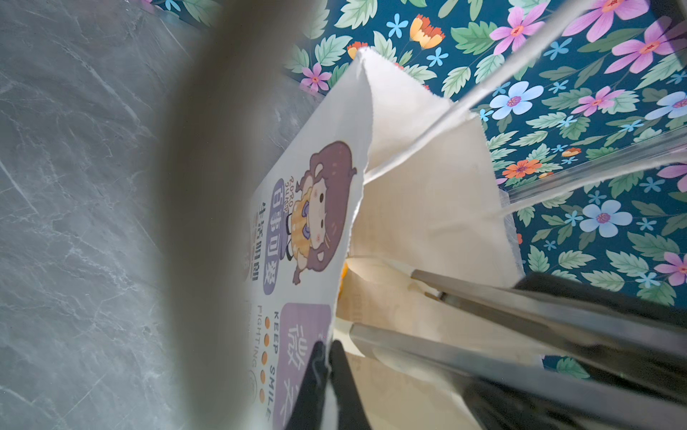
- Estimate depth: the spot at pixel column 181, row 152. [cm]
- 32.6 cm.
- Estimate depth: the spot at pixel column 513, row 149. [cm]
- 61.1 cm.
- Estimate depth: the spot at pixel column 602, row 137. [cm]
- 54.6 cm.
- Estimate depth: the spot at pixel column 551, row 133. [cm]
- 55.1 cm.
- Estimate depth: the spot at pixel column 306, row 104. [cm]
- 45.9 cm.
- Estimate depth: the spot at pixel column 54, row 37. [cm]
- 29.3 cm.
